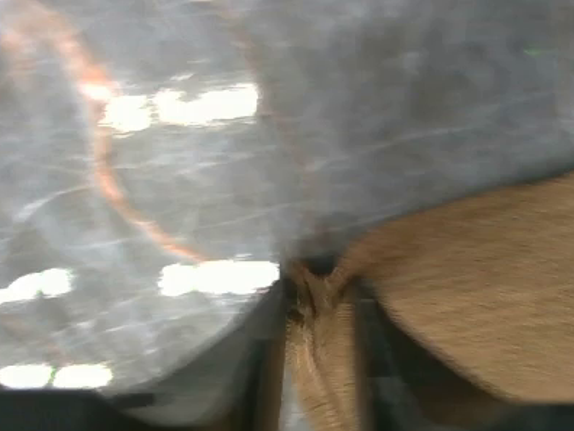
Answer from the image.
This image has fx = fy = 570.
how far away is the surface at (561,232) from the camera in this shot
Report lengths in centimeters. 13.3 cm
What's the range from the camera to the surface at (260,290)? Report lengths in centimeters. 15.5 cm
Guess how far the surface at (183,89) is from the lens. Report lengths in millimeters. 124 mm
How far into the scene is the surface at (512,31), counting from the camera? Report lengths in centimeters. 10.9 cm
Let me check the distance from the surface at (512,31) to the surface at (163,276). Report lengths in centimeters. 10.5 cm
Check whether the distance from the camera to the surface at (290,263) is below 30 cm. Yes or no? yes
